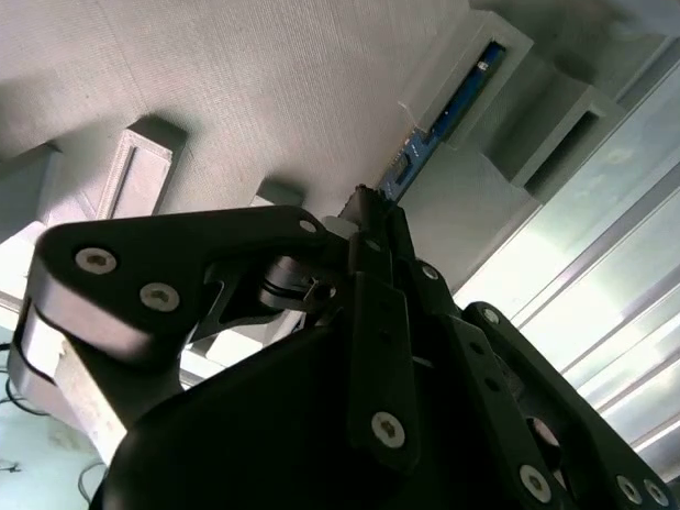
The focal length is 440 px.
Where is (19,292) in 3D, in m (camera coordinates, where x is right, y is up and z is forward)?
(-0.150, -0.018, 0.202)

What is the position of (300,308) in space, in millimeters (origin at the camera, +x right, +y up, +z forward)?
(-10, -14, 113)

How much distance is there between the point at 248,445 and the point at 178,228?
0.163 feet

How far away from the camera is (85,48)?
0.139 meters

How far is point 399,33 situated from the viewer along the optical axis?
5.33 inches

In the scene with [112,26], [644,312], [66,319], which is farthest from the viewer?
[644,312]

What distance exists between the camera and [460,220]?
6.65 inches

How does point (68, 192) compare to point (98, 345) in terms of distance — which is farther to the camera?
point (68, 192)

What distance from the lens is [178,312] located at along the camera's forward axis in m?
0.075

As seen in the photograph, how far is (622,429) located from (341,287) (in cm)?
22.3

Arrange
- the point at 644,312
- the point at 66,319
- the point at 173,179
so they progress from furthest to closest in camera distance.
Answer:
the point at 644,312
the point at 173,179
the point at 66,319

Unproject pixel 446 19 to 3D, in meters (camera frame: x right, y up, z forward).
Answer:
(0.033, 0.073, 0.133)

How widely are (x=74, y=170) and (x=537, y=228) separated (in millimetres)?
182

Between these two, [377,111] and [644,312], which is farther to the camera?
[644,312]

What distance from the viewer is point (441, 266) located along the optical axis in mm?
180

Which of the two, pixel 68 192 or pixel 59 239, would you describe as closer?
pixel 59 239

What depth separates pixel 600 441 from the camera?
91mm

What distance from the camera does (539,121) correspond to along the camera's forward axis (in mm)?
135

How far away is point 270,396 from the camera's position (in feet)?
0.234

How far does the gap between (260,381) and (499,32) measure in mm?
106

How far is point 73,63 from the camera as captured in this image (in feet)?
0.465

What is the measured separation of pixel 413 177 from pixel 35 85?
0.432 feet

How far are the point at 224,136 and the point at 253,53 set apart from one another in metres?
0.030
